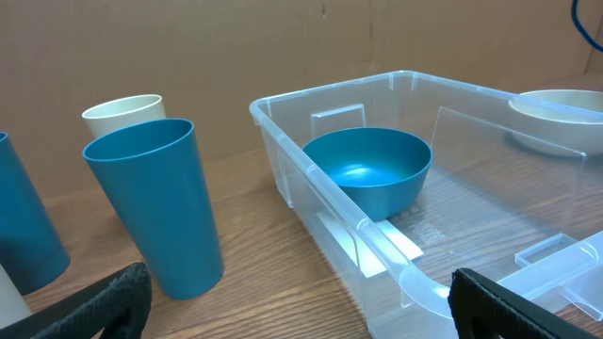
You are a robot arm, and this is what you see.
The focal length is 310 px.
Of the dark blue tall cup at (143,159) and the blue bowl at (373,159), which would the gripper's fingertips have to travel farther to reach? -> The blue bowl
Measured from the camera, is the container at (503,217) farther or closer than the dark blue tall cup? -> Farther
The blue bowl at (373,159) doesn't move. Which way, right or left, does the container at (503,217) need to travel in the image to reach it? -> Left
